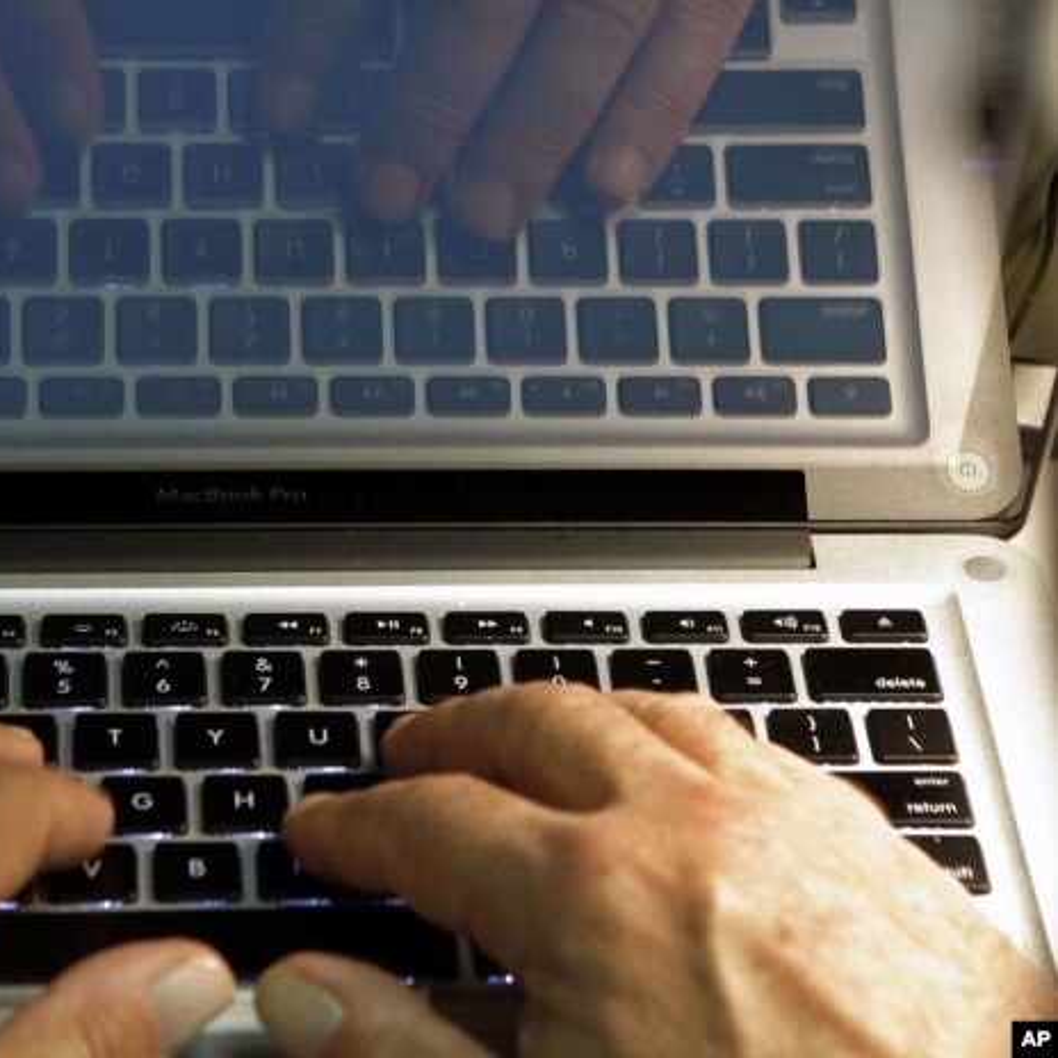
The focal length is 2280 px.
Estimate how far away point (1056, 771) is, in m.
0.438
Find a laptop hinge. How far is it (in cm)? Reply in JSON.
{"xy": [204, 555], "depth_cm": 46.3}
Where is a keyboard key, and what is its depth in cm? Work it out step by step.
Position in the image: (872, 676)
Endpoints: (806, 673), (938, 678)
Apparent span = sqrt((938 - 806)^2 + (678 - 673)^2) = 132 px
True span: about 2.6 cm
Depth = focal length * true span / apparent span = 2280 * 2.6 / 132 = 44.9 cm
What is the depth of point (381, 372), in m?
0.465
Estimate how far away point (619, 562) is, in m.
0.463
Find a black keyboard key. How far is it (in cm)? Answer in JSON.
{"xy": [222, 933], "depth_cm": 41.1}
